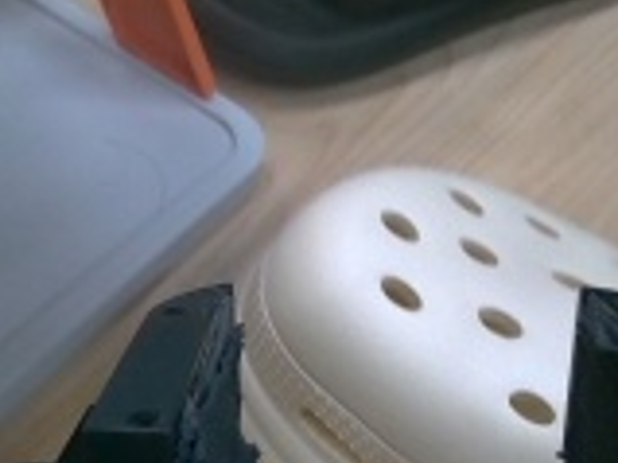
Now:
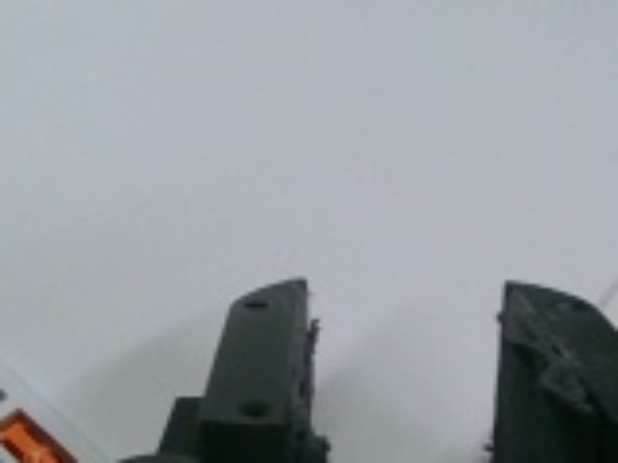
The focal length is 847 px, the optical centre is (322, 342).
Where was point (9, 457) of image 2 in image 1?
out of view
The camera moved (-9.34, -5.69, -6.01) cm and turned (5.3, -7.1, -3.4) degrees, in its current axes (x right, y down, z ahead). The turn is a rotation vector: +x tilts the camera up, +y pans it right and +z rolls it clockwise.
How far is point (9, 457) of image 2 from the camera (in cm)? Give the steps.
In image 1: out of view, so can't triangulate
Estimated depth ~ 9.9 cm
